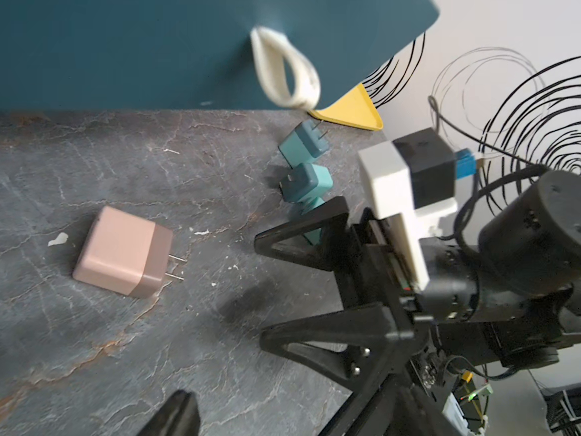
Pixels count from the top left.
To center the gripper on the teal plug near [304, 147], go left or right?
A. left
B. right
B. right
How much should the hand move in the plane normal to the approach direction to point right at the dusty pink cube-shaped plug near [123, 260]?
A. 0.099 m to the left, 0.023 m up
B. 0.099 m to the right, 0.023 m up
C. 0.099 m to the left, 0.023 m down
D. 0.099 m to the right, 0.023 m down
C. 0.099 m to the left, 0.023 m down
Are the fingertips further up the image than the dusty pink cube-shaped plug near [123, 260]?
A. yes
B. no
B. no
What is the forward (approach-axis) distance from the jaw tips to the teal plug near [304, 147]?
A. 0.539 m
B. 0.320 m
B. 0.320 m
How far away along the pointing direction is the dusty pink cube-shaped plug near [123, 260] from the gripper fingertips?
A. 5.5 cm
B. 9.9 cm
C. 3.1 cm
B. 9.9 cm
